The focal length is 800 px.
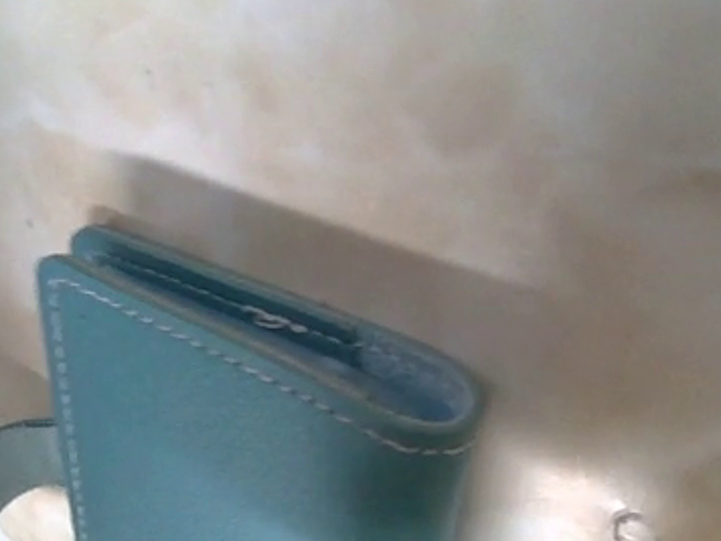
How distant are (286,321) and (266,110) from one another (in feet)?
0.093

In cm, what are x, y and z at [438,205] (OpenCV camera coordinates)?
(0.9, -0.8, 9.7)

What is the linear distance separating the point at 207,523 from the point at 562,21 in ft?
0.263

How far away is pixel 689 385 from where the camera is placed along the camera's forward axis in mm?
84

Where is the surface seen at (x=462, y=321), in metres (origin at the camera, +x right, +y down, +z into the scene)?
(0.013, 0.006, 0.100)

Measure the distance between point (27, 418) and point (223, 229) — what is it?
87 mm

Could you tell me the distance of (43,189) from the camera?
145mm

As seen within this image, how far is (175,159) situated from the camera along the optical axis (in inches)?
4.79

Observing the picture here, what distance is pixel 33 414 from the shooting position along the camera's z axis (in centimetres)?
17.4

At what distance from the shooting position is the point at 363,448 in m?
0.090

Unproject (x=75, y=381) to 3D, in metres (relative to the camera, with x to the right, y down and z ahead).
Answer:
(-0.043, 0.017, 0.121)

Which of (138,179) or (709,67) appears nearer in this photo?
(709,67)

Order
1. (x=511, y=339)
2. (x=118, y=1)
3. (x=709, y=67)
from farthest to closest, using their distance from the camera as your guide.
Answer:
(x=118, y=1)
(x=511, y=339)
(x=709, y=67)

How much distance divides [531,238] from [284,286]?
4.0cm

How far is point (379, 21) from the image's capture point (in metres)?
0.094

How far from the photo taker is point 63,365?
4.80 inches

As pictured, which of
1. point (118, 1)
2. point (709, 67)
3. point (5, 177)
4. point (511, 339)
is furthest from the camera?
point (5, 177)

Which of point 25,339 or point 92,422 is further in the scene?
point 25,339

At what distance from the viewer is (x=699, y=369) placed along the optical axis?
8.3cm

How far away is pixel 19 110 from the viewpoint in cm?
14.1

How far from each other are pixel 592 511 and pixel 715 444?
19mm

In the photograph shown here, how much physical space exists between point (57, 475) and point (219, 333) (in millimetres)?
86

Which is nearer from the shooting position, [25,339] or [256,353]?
[256,353]
